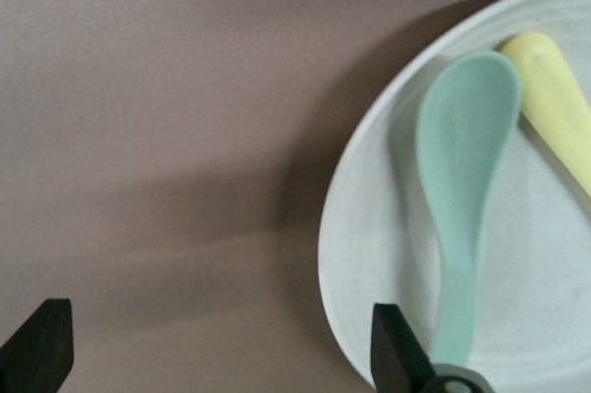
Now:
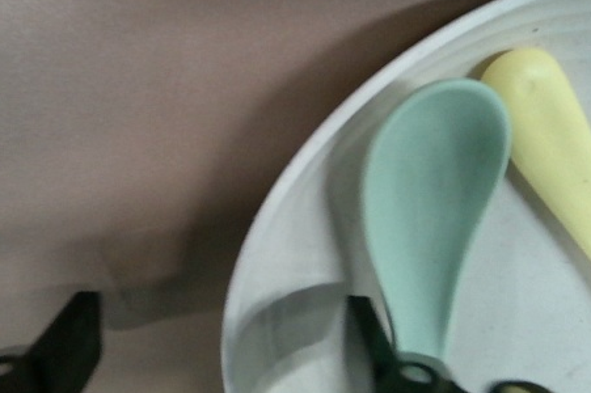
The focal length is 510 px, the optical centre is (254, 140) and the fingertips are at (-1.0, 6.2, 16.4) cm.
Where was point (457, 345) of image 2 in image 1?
[487, 266]
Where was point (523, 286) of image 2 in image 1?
[536, 216]
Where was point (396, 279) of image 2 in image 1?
[440, 205]
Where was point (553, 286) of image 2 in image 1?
[559, 216]
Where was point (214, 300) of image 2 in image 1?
[306, 219]
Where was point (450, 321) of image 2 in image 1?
[480, 243]
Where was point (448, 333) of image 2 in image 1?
[479, 254]
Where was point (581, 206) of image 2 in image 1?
[577, 149]
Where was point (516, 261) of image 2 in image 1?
[530, 195]
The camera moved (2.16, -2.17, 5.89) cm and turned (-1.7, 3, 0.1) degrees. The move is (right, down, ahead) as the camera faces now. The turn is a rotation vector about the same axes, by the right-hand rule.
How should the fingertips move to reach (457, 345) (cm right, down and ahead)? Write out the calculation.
In image 1: (487, 266)
Lens distortion: small
Corrected for the turn = (487, 266) rotated by (1.7, -3, -0.1) degrees = (454, 247)
Disparity in y = 247 - 345 = -98 px
Pixels from centre = 247 - 140 = 107 px
Depth = (focal length · move down - pixels from centre · move ahead) / disparity = (510 · (-2.17) - 107 · 5.89) / (-98) = (-1106.7 - 630.23) / (-98) = -1736.93 / (-98) = 17.7 cm
Right of the camera = (x - centre x) · depth / focal length = (457 - 254) · 17.7 / 510 = 7.0 cm
Down from the camera = (y - centre y) · depth / focal length = (345 - 140) · 17.7 / 510 = 7.1 cm
From the fingertips = (right, down, depth) - fingertips = (7.0, 7.1, 17.7) - (-1.0, 6.2, 16.4) = (8.0, 0.9, 1.3) cm
Would closing now pinch that exact spot? no
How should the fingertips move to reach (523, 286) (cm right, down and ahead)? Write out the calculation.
In image 1: (536, 216)
Lens distortion: small
Corrected for the turn = (536, 216) rotated by (1.7, -3, -0.1) degrees = (501, 198)
Disparity in y = 198 - 286 = -88 px
Pixels from centre = 198 - 140 = 58 px
Depth = (focal length · move down - pixels from centre · move ahead) / disparity = (510 · (-2.17) - 58 · 5.89) / (-88) = (-1106.7 - 341.62) / (-88) = -1448.32 / (-88) = 16.5 cm
Right of the camera = (x - centre x) · depth / focal length = (523 - 254) · 16.5 / 510 = 8.7 cm
Down from the camera = (y - centre y) · depth / focal length = (286 - 140) · 16.5 / 510 = 4.7 cm
From the fingertips = (right, down, depth) - fingertips = (8.7, 4.7, 16.5) - (-1.0, 6.2, 16.4) = (9.7, -1.5, 0.1) cm
Would closing now pinch that exact spot? no
